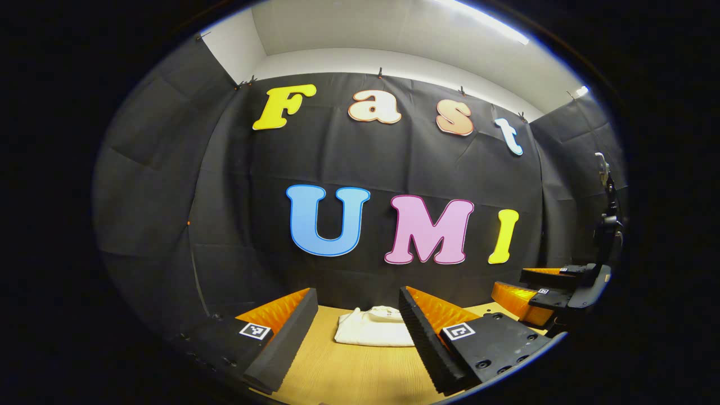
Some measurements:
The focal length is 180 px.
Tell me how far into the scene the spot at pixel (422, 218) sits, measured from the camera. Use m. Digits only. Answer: 0.678
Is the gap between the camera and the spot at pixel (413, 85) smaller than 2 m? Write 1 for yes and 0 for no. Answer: 1
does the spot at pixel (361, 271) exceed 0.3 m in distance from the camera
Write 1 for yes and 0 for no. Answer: 1
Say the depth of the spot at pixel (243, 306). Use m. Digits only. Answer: 0.654
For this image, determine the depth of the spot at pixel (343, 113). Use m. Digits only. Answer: 0.692
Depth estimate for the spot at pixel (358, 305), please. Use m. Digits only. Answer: 0.734
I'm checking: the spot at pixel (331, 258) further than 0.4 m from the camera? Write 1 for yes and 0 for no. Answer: 1
